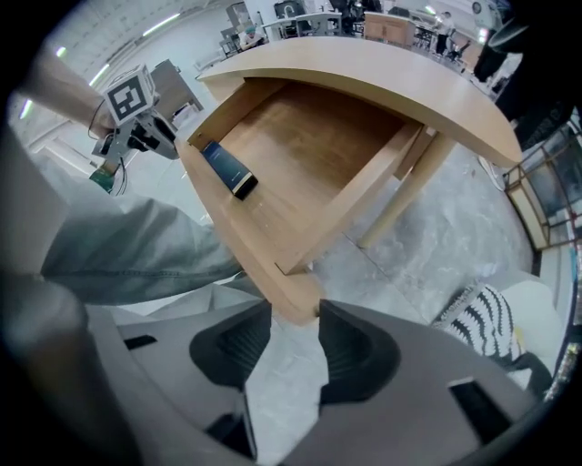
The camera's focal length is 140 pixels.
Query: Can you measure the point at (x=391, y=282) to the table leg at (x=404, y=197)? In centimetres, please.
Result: About 35 cm.
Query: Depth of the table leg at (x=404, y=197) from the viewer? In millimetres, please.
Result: The depth is 199 mm.
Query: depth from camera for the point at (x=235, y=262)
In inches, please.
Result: 15 in from the camera.
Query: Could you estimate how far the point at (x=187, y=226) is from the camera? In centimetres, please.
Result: Roughly 27 cm from the viewpoint.
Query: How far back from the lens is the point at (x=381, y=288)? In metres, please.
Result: I'd estimate 0.42 m.
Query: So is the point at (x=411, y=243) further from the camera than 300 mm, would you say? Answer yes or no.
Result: Yes.
